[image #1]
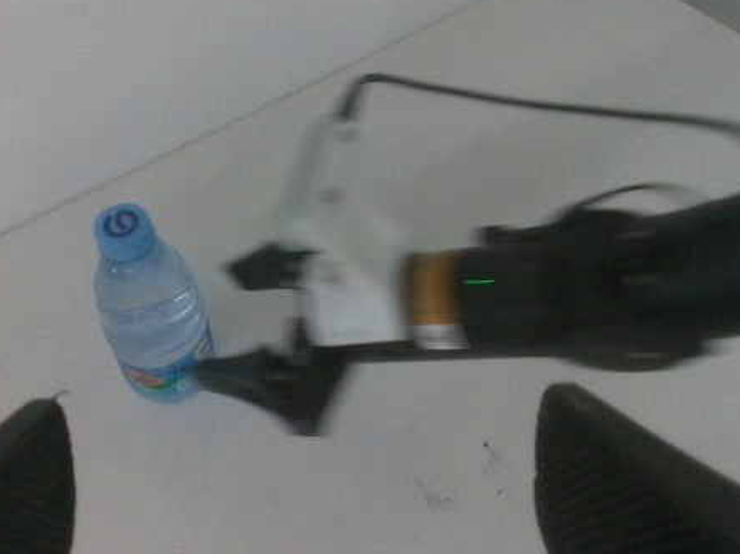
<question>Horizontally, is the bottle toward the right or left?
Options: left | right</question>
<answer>left</answer>
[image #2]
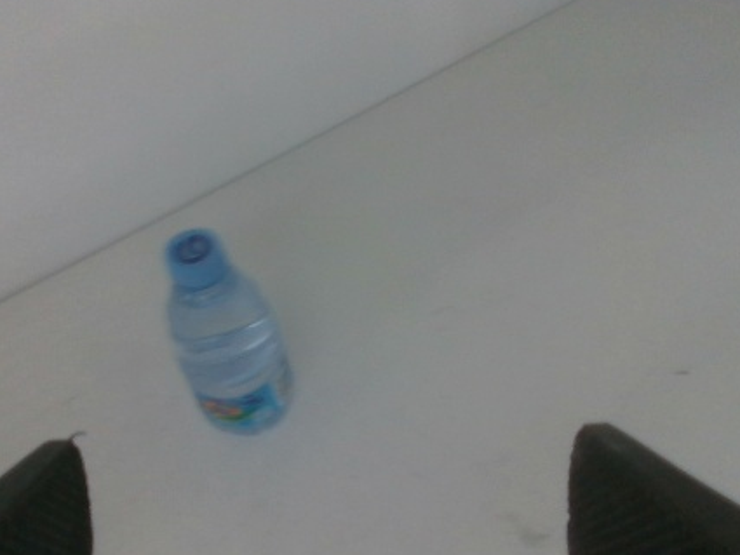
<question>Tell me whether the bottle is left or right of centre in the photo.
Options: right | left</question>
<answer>left</answer>
